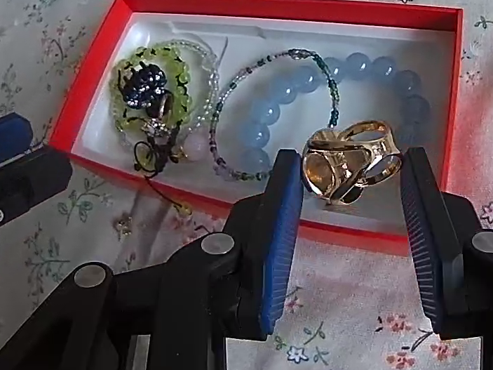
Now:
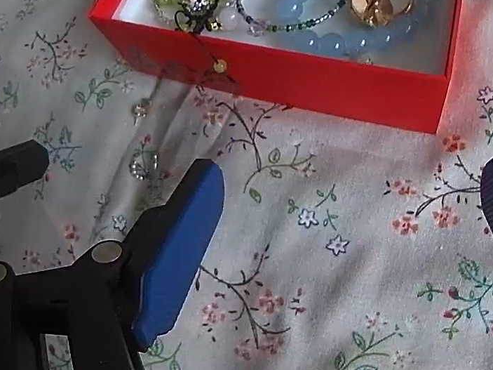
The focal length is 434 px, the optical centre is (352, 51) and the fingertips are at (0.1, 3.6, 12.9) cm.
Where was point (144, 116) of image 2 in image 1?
[127, 233]
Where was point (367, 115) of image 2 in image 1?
[354, 247]
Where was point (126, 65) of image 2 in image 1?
[103, 177]
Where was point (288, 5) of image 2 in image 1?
[253, 130]
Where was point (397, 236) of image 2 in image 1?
out of view
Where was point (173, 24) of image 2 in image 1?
[134, 156]
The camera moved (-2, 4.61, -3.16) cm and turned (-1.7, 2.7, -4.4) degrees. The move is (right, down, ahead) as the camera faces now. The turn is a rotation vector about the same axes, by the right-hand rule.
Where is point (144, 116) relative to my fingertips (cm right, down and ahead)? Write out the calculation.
Match in image 1: (127, 233)
Lens distortion: too large to triangulate
Depth by eye ≈ 22.6 cm
Right of the camera ≈ -12.0 cm
Down from the camera ≈ 3.7 cm
Offset = (right, down, depth) − fingertips = (-12.0, 3.7, 22.6) − (0.1, 3.6, 12.9) = (-12.1, 0.1, 9.7) cm
Would closing now pinch that exact spot? no
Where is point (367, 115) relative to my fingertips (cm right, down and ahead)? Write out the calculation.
Match in image 1: (354, 247)
Lens distortion: too large to triangulate
Depth by eye ≈ 20.2 cm
Right of the camera = (x − centre x) × depth / focal length = (367 − 352) × 20.2 / 434 = 0.7 cm
Down from the camera = (y − centre y) × depth / focal length = (115 − 51) × 20.2 / 434 = 3.0 cm
Offset = (right, down, depth) − fingertips = (0.7, 3.0, 20.2) − (0.1, 3.6, 12.9) = (0.6, -0.6, 7.3) cm
Would closing now pinch that exact spot? no
